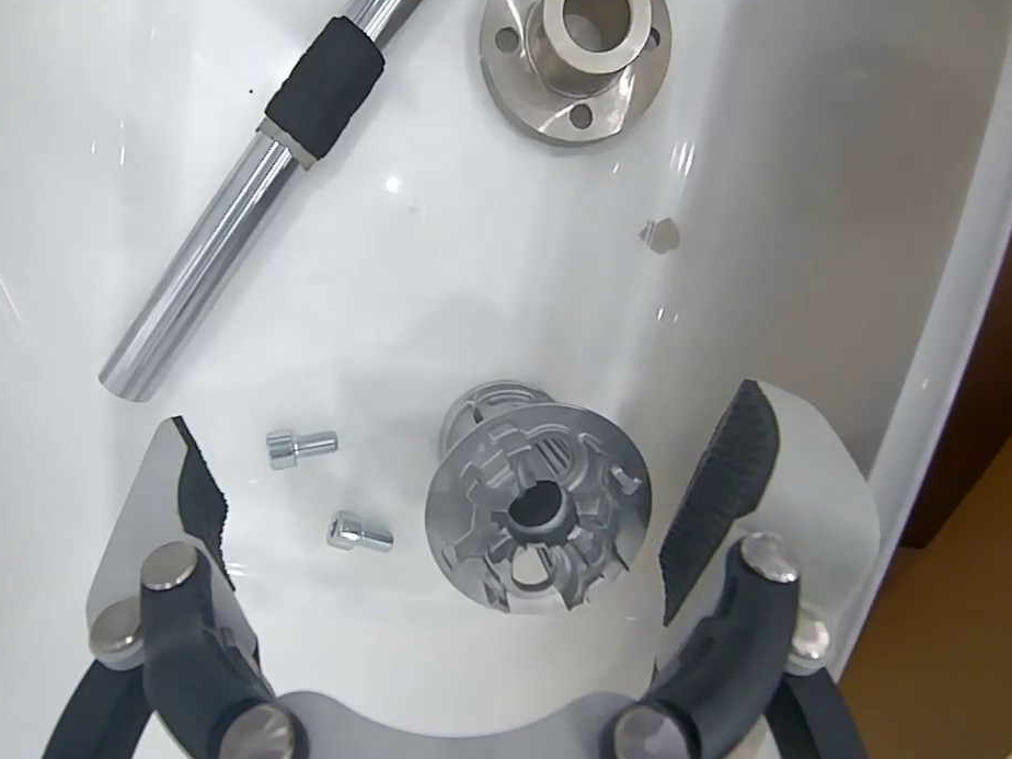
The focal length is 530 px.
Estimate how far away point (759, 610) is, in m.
0.069
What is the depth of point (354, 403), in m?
0.182
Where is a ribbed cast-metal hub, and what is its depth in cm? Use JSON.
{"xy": [495, 497], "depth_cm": 11.3}
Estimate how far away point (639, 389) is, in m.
0.185
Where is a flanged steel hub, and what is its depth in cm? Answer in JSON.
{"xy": [548, 59], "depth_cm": 14.6}
